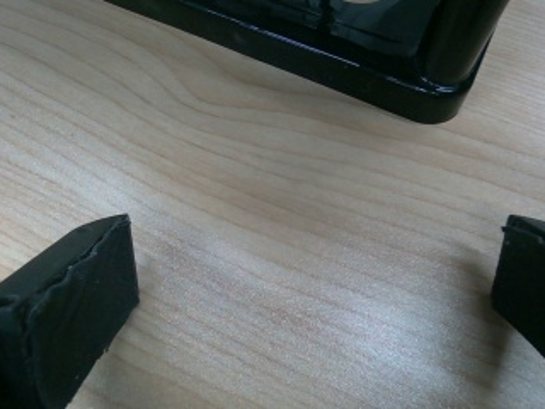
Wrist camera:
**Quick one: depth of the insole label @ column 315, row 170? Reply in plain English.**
I don't see the insole label anywhere in the frame.

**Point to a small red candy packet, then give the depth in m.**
This image doesn't seem to have a small red candy packet in it.

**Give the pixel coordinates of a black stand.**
column 399, row 60

